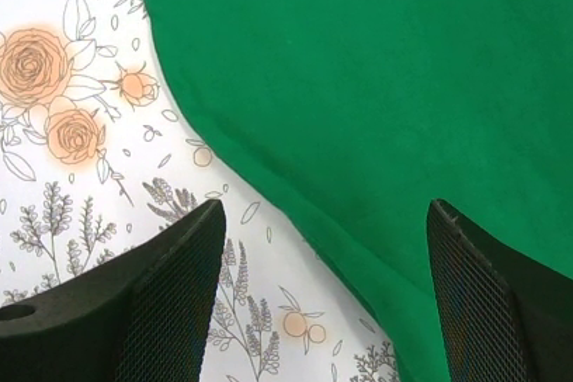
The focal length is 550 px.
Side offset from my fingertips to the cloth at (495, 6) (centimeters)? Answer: Right by 7.9 centimeters.
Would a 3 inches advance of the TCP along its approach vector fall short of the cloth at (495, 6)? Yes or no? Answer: Yes.
